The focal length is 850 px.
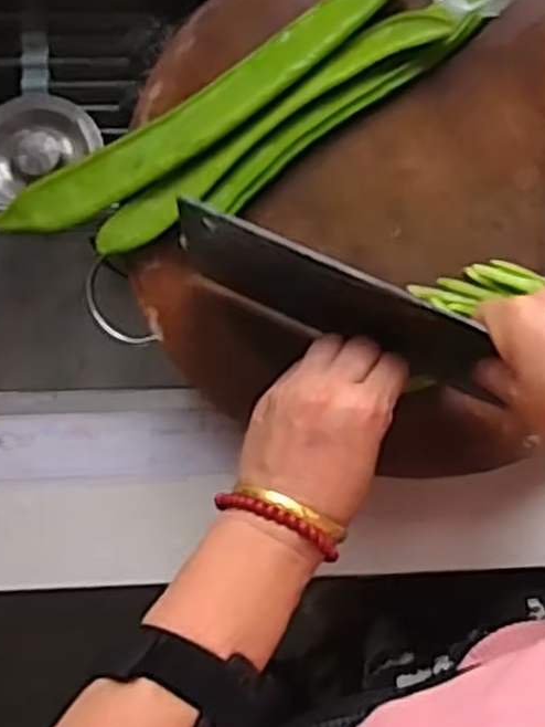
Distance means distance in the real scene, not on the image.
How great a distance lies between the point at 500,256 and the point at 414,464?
131 mm

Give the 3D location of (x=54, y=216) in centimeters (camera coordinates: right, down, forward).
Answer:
(-11.8, -8.4, 50.8)

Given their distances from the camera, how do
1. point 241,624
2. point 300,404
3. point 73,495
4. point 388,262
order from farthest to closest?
1. point 73,495
2. point 388,262
3. point 300,404
4. point 241,624

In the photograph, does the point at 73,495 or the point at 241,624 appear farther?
the point at 73,495

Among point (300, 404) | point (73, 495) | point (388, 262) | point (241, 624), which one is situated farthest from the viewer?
point (73, 495)

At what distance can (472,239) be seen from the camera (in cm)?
48.8

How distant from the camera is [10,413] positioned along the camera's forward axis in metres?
0.554

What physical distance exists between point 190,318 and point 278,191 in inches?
3.51

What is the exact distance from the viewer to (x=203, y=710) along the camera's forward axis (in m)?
0.358

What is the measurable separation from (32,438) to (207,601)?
21.4 cm

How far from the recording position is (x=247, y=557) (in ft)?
1.293

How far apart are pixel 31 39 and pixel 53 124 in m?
0.066

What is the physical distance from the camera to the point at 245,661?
14.79 inches

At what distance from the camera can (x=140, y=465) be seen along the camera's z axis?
1.793 feet

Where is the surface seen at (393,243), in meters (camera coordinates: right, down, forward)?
(0.072, -0.070, 0.494)

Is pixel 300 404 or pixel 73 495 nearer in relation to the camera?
pixel 300 404

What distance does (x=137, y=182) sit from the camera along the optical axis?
0.496 meters

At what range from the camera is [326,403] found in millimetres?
409

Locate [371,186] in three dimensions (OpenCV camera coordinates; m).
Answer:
(0.060, -0.105, 0.496)

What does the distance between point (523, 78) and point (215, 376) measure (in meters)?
0.254

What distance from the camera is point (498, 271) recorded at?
480 millimetres

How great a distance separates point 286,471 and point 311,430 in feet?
0.076

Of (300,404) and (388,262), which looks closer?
(300,404)
